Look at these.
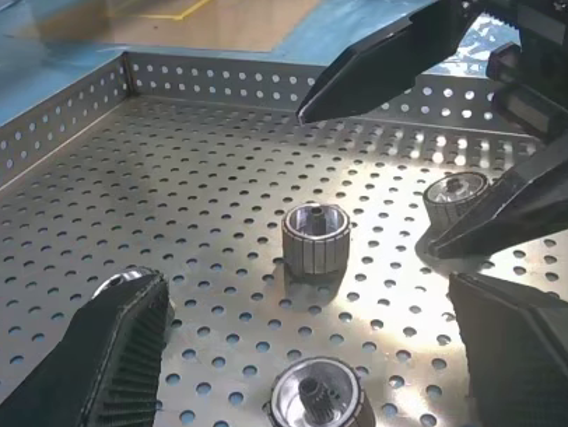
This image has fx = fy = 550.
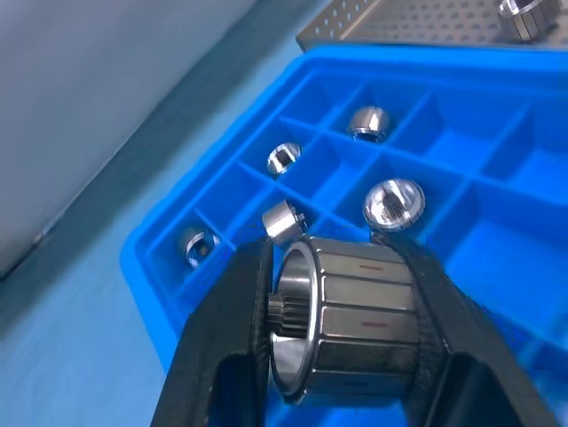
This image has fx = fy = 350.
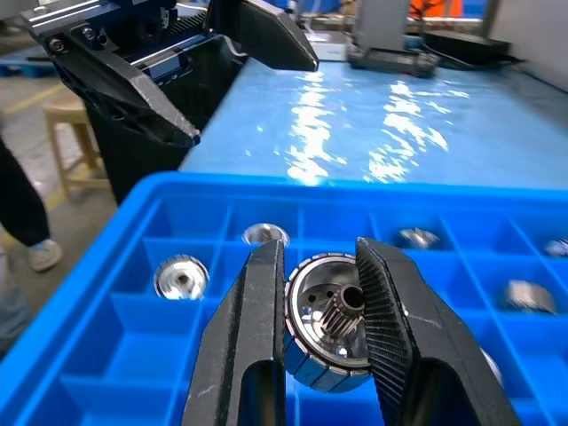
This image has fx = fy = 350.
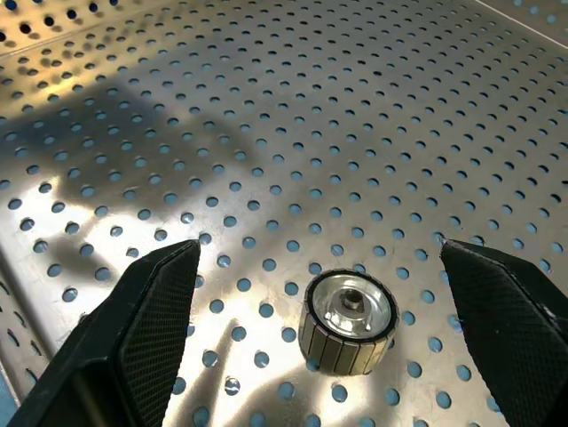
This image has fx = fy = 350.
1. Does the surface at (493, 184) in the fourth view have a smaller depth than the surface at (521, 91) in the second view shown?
nope
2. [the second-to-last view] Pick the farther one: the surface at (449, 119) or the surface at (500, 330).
the surface at (449, 119)
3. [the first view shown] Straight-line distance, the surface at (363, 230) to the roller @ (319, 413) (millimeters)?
146 millimetres
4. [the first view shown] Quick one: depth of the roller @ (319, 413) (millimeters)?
185 millimetres
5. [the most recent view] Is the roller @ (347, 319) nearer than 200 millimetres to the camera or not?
yep
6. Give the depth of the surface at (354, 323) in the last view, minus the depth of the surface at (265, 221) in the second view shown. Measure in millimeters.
-104 millimetres
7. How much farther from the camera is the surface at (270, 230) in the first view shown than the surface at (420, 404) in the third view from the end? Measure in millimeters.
254 millimetres
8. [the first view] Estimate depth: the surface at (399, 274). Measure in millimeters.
281 millimetres
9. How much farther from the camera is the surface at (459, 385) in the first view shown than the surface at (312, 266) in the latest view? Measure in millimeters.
55 millimetres
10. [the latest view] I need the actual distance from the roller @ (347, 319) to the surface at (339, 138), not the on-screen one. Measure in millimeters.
116 millimetres
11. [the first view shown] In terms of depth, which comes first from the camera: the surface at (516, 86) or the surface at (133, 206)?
the surface at (516, 86)
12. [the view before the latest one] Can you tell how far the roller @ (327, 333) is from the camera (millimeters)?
91 millimetres
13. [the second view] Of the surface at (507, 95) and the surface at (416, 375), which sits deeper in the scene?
the surface at (507, 95)
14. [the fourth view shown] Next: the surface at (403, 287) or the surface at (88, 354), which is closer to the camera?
the surface at (88, 354)
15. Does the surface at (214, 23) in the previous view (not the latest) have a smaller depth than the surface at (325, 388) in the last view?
nope
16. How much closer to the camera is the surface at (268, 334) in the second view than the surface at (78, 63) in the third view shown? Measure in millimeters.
72 millimetres
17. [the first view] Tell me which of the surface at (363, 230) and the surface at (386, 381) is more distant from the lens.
the surface at (363, 230)
